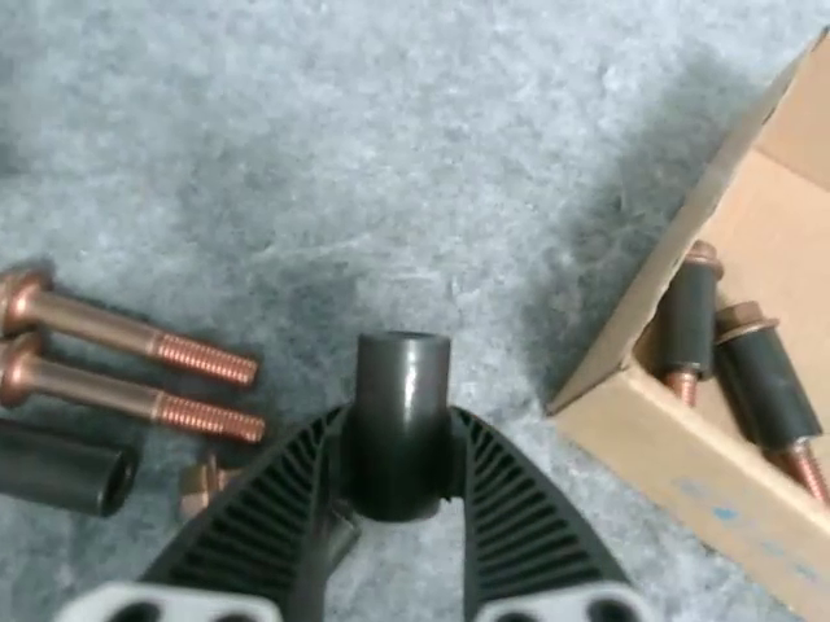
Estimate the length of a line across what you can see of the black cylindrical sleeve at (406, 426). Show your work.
Actual size ≈ 2.2 cm
Edge pixels: (345, 426), (450, 426)
Size in the image = 450 − 345 = 105 px
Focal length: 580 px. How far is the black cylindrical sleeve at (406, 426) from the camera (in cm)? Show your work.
Distance = focal length × actual size / size in the image = 580 × 2.2 / 105 = 12.2 cm
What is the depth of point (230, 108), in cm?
19.6
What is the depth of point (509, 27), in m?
0.228
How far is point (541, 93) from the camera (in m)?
0.219
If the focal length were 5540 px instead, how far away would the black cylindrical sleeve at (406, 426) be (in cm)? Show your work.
Distance = focal length × actual size / size in the image = 5540 × 2.2 / 105 = 116.1 cm
